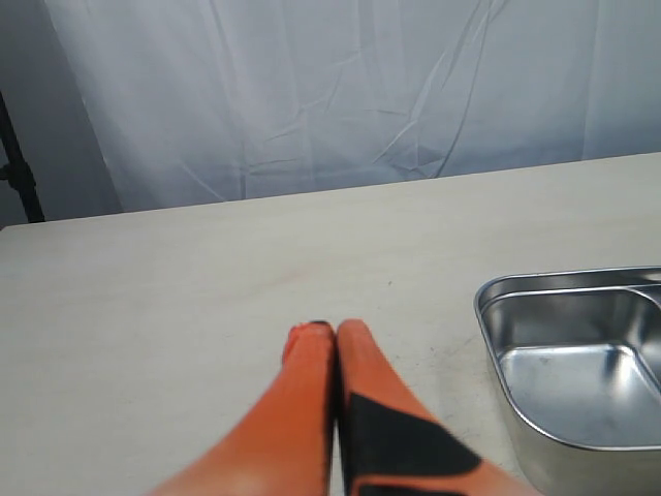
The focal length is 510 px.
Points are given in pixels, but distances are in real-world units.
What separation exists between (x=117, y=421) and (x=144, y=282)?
186 millimetres

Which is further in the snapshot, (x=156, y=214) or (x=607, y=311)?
(x=156, y=214)

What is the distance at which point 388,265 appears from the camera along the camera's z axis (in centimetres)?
50.8

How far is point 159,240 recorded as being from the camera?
614mm

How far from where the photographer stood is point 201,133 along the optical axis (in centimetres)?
69.9

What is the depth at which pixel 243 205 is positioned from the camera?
2.229 ft

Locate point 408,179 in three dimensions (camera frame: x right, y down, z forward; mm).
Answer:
(115, -66, 732)

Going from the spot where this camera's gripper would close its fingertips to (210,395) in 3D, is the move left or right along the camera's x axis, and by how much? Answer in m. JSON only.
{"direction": "left", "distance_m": 0.090}

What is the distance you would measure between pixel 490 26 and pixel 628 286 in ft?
1.291

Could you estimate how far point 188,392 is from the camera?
387mm

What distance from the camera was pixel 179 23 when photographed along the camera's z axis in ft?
2.055

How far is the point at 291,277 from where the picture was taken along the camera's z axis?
50.9 centimetres

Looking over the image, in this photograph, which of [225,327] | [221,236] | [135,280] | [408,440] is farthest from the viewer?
[221,236]

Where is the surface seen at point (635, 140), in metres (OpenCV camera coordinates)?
(0.423, -0.117, 0.709)

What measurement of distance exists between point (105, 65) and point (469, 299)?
528mm

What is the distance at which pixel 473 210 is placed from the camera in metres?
0.593

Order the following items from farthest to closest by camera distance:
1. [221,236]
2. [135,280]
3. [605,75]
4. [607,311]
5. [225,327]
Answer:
[605,75], [221,236], [135,280], [225,327], [607,311]

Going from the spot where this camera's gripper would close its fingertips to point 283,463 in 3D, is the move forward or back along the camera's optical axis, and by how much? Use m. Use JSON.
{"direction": "back", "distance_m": 0.055}

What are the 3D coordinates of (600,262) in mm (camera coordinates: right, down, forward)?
(253, 35, 478)

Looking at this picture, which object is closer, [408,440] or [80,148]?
[408,440]

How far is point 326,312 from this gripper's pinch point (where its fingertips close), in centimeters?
33.6

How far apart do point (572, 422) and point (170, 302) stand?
354 millimetres

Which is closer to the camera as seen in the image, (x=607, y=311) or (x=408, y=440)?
(x=408, y=440)

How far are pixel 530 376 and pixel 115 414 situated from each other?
0.993 ft

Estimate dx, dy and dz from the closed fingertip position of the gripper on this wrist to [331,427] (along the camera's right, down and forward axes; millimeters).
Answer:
(-1, 5, -27)

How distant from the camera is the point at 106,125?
69.3 centimetres

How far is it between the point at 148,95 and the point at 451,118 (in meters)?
0.405
